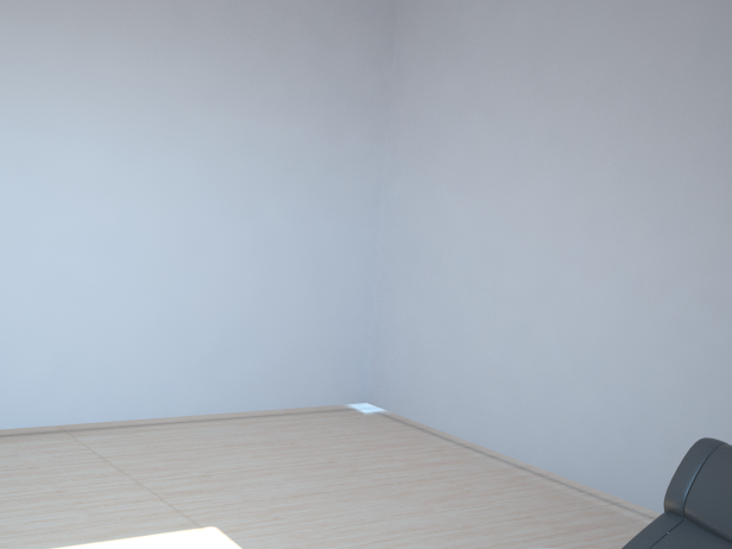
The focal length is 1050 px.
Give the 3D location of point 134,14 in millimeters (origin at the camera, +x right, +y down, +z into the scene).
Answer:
(-1398, -1566, 6399)

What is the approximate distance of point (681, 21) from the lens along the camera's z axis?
18.3ft

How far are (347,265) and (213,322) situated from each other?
3.67ft

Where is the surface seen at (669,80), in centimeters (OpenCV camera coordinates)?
(158, -101, 562)

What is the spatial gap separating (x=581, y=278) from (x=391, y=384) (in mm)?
1939

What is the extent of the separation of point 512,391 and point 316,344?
5.17 feet

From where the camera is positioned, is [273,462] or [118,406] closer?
[273,462]

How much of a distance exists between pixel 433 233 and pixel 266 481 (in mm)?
2257

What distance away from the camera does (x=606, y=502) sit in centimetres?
588

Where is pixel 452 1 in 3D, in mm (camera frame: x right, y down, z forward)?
(560, -1783, 7041)

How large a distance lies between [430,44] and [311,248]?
160 cm

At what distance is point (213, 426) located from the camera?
6.87m

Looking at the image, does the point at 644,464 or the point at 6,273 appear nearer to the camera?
the point at 644,464

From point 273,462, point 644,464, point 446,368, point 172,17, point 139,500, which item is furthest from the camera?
point 446,368

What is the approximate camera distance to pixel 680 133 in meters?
5.56

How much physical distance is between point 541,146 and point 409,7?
168 centimetres

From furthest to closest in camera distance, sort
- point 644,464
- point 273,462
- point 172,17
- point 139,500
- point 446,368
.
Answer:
point 446,368
point 172,17
point 273,462
point 644,464
point 139,500

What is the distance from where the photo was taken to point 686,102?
18.2ft

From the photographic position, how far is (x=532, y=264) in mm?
6402

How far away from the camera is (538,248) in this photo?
6.36 metres

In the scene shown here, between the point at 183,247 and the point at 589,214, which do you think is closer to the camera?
the point at 589,214

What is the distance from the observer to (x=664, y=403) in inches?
220

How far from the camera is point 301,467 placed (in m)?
6.06
